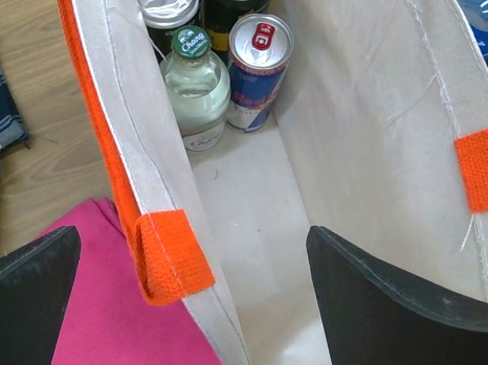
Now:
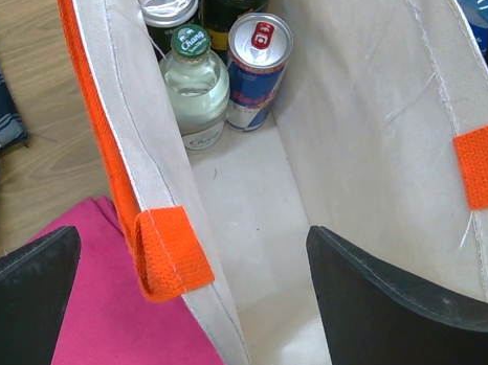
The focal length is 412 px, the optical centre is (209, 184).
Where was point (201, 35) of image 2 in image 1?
[202, 36]
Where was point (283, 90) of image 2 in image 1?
[284, 91]
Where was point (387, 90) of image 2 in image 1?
[388, 92]
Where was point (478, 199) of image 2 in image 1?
[478, 201]
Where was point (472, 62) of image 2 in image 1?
[473, 64]
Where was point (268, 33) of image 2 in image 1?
[269, 34]
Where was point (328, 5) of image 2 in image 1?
[329, 6]
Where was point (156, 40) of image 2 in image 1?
[156, 41]
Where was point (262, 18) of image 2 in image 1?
[263, 19]
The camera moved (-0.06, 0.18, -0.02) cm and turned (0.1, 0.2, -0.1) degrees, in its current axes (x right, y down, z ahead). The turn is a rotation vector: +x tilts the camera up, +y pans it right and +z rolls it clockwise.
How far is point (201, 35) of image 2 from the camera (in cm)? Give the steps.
In image 1: (202, 36)
Lens distortion: small
Without the rotation = (202, 36) rotated by (-0.1, -0.2, 0.1) degrees = (201, 37)
Parallax in y = 37 - 35 = 2 px, too small to triangulate
Estimated depth: about 28.5 cm
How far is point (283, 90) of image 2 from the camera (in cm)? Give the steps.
In image 1: (284, 91)
Lens distortion: small
Without the rotation = (284, 91) rotated by (-0.1, -0.2, 0.1) degrees = (283, 92)
Parallax in y = 92 - 90 = 2 px, too small to triangulate
Estimated depth: about 40.6 cm
